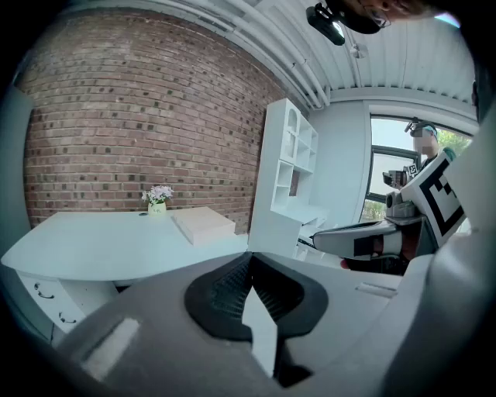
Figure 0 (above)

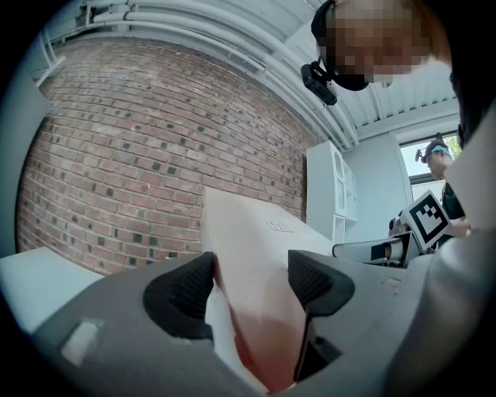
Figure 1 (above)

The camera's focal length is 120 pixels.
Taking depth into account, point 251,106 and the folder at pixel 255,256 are 43.1 inches apart.
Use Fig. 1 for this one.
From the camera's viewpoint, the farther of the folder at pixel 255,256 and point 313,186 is point 313,186.
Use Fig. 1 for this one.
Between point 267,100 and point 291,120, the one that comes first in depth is point 267,100.
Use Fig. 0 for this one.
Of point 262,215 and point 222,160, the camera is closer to point 222,160.
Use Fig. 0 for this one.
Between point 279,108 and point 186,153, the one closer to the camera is point 186,153.
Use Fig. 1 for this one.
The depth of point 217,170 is 25.0 inches.
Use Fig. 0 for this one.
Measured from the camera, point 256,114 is 44.1 inches away.
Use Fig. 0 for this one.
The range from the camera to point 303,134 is 56.5 inches.
